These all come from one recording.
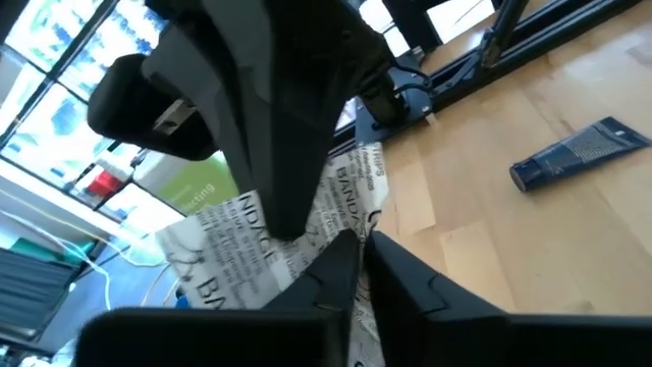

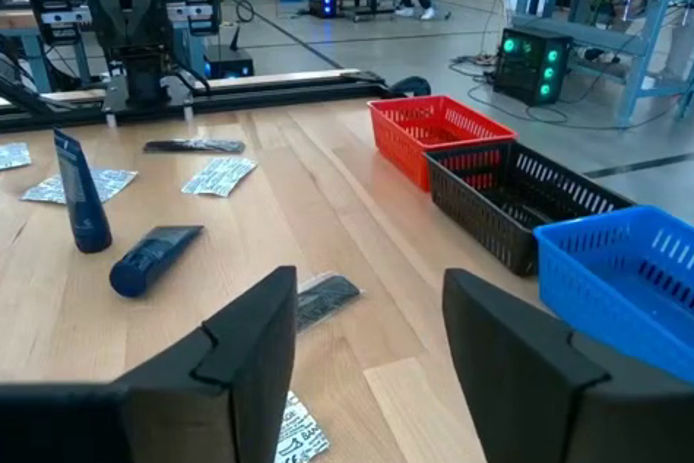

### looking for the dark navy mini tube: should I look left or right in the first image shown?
right

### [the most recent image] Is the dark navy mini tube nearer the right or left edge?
left

